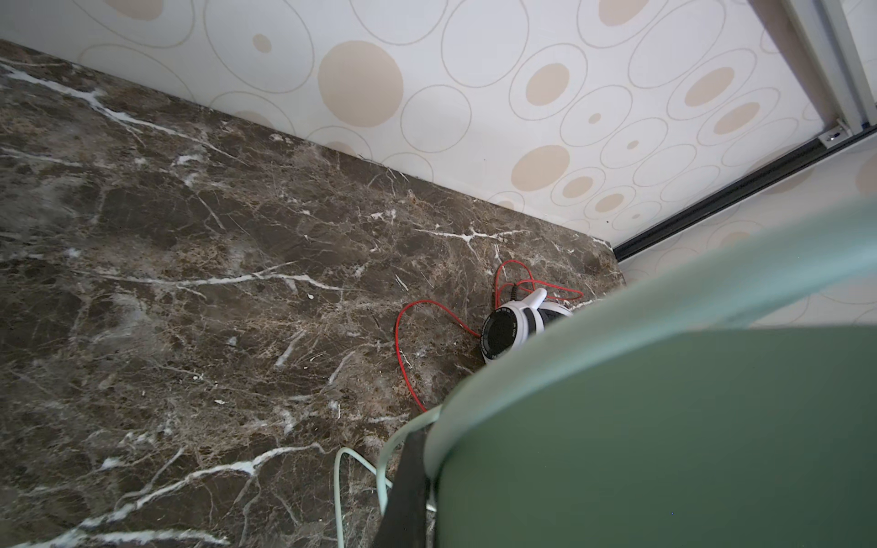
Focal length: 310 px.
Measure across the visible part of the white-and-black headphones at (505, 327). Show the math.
Actual size ≈ 11.6 cm
Endpoints: (480, 342), (552, 301)
Size in the image = √((552 − 480)² + (342 − 301)²) = 83 px
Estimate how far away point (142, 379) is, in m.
0.246
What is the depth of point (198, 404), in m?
0.258
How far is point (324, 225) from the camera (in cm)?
38.9
